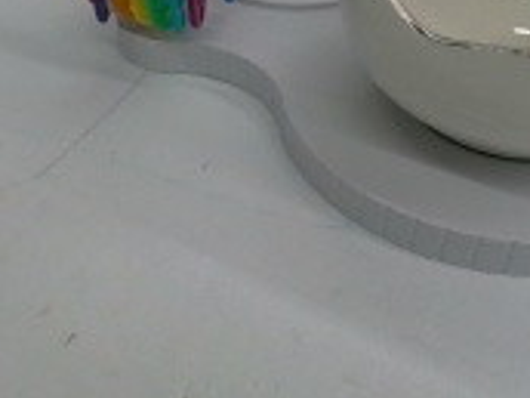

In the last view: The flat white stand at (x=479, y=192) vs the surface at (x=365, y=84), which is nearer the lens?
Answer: flat white stand at (x=479, y=192)
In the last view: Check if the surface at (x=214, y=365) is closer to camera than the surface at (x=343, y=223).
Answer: yes
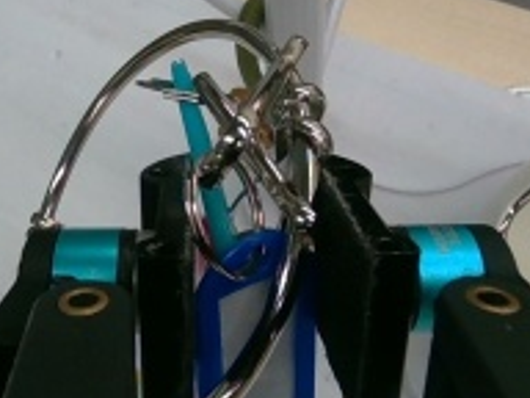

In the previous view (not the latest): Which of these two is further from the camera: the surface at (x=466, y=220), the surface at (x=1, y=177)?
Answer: surface at (x=1, y=177)
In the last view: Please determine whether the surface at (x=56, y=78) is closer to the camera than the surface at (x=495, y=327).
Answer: no
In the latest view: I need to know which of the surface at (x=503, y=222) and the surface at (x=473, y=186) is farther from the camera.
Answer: surface at (x=473, y=186)
